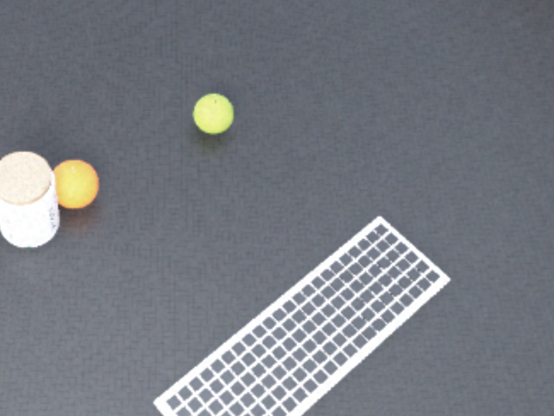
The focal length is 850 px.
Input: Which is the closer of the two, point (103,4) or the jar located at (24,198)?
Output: the jar located at (24,198)
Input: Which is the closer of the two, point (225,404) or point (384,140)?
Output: point (225,404)
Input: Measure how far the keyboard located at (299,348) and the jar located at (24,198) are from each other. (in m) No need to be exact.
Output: 0.4 m
